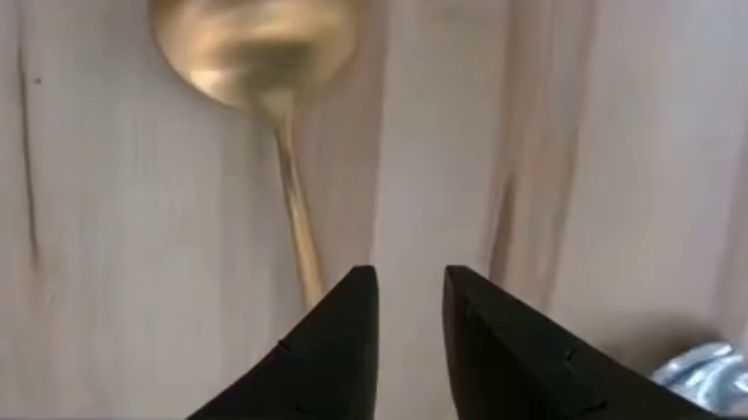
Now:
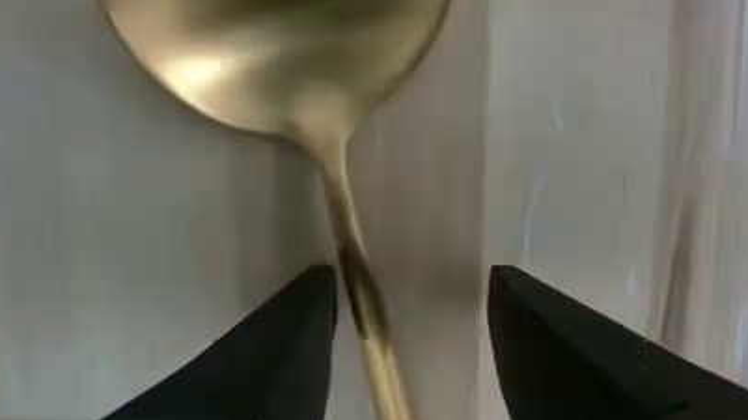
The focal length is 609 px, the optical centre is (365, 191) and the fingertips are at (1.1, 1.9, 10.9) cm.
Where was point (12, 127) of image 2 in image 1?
[87, 95]
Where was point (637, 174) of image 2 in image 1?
[479, 156]
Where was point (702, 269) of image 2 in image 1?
[519, 224]
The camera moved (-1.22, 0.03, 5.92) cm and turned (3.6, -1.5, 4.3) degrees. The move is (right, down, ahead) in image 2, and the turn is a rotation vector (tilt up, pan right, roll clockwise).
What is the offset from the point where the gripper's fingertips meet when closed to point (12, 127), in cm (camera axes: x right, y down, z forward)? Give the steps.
Match in image 1: (87, 95)
Lens distortion: small
With the camera's turn undone = (87, 95) rotated by (-3.6, 1.5, -4.3) degrees = (103, 155)
Disparity in x = 103 - 12 = 91 px
Pixels from centre = 103 - 365 = -262 px
Depth = (focal length * move right - pixels from centre * move ahead) / disparity = (609 * (-1.22) - (-262) * 5.92) / 91 = (-742.98 - (-1551.04)) / 91 = 808.06 / 91 = 8.9 cm
Right of the camera = (x - centre x) * depth / focal length = (12 - 365) * 8.9 / 609 = -5.2 cm
Down from the camera = (y - centre y) * depth / focal length = (127 - 191) * 8.9 / 609 = -0.9 cm
From the fingertips = (right, down, depth) - fingertips = (-5.2, -0.9, 8.9) - (1.1, 1.9, 10.9) = (-6.3, -2.8, -2.0) cm
If I closed now, would that point be between the fingertips? no
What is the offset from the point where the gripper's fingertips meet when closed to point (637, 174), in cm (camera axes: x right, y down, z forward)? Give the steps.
Match in image 1: (479, 156)
Lens distortion: small
With the camera's turn undone = (479, 156) rotated by (-3.6, 1.5, -4.3) degrees = (494, 185)
Disparity in x = 494 - 637 = -143 px
Pixels from centre = 494 - 365 = 129 px
Depth = (focal length * move right - pixels from centre * move ahead) / disparity = (609 * (-1.22) - 129 * 5.92) / (-143) = (-742.98 - 763.68) / (-143) = -1506.66 / (-143) = 10.5 cm
Right of the camera = (x - centre x) * depth / focal length = (637 - 365) * 10.5 / 609 = 4.7 cm
Down from the camera = (y - centre y) * depth / focal length = (174 - 191) * 10.5 / 609 = -0.3 cm
From the fingertips = (right, down, depth) - fingertips = (4.7, -0.3, 10.5) - (1.1, 1.9, 10.9) = (3.6, -2.2, -0.4) cm
If I closed now, would that point be between the fingertips? no
